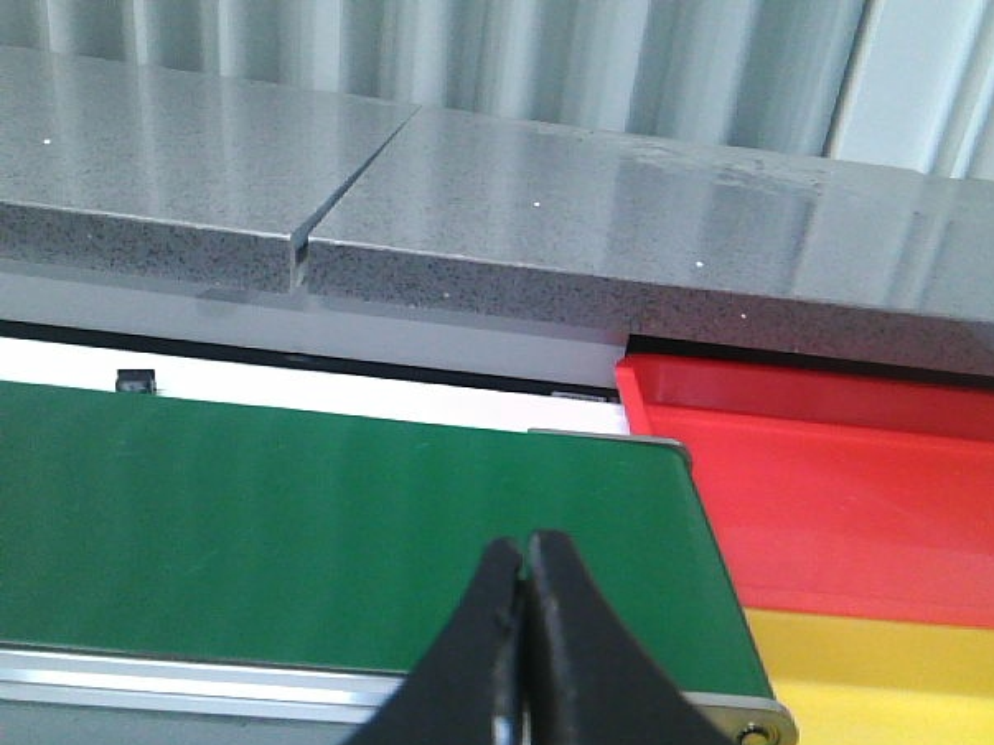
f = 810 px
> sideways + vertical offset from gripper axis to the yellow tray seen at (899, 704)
right 154 mm / down 180 mm
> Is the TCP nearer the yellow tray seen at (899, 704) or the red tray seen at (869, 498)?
yellow tray
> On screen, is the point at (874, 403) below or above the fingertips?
above
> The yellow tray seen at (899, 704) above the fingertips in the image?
no
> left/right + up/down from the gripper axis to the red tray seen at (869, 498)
right 204 mm / down 172 mm
